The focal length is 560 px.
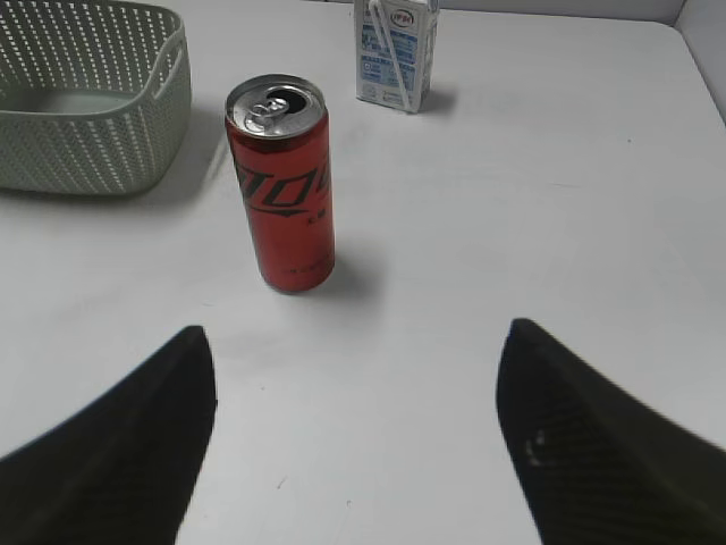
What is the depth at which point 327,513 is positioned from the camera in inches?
11.54

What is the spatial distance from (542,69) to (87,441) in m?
0.566

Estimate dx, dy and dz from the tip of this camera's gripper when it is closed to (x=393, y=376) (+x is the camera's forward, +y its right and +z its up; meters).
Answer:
(0.223, 0.018, -0.051)

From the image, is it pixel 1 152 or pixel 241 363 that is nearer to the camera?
pixel 241 363

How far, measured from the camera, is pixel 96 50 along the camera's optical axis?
1.625 ft

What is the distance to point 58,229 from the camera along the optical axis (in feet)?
1.389

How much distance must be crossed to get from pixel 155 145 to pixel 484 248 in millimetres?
256

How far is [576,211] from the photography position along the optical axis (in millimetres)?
433

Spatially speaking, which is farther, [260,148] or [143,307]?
[143,307]

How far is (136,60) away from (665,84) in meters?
0.493

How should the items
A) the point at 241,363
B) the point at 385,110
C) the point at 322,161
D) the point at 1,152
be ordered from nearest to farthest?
the point at 322,161, the point at 241,363, the point at 1,152, the point at 385,110

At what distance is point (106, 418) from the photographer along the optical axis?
82 millimetres

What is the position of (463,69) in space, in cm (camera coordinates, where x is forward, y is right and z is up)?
(55.9, 9.8, 18.2)

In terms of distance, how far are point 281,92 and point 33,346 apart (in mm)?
230

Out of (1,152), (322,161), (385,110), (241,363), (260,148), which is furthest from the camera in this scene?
(385,110)

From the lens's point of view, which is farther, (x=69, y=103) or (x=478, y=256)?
(x=69, y=103)

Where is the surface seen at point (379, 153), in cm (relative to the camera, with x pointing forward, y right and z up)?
(47.8, 1.2, 8.4)

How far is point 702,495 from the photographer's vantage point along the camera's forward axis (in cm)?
6.2

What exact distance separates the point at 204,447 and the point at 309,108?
21.5 centimetres

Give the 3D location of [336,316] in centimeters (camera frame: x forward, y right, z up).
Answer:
(37.3, -2.0, -4.3)

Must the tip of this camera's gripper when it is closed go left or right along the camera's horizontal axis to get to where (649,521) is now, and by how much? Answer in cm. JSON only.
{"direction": "right", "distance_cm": 3.5}

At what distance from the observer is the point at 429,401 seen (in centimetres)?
33.3

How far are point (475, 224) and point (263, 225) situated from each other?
6.82 inches

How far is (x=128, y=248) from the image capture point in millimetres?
412

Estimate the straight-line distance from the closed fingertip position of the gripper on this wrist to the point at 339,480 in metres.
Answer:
0.208

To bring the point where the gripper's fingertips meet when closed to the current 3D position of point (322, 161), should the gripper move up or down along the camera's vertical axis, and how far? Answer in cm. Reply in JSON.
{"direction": "up", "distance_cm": 7.5}

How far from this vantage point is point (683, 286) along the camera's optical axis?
38.7 centimetres
